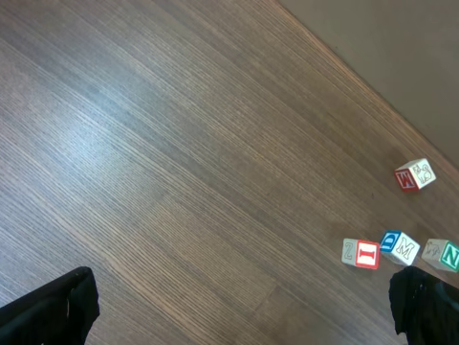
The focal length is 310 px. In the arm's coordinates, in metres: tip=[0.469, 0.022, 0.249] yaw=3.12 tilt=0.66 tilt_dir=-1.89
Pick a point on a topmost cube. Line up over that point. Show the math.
Topmost cube: at (415, 175)
Spot straight below the gripper: (196, 241)
Gap right in the image ≈ 0.263 m
Gap up in the image ≈ 0.082 m
Image right, in the arm's axes = (cos(yaw), sin(yaw)) = (cos(3.12), sin(3.12)) = (-1.000, 0.022)
Image up, in the arm's axes = (-sin(yaw), cos(yaw)) = (-0.022, -1.000)
Move = gap right × image right + gap up × image up = 0.263 × (-1.000, 0.022) + 0.082 × (-0.022, -1.000) = (-0.265, -0.076) m
New position = tip + move = (0.469, 0.022) + (-0.265, -0.076) = (0.204, -0.054) m
Length of the move = √((-0.265)² + (-0.076)²) = 0.276 m
Lined up before moving (within 0.02 m)? 0.276 ≥ 0.02, so no
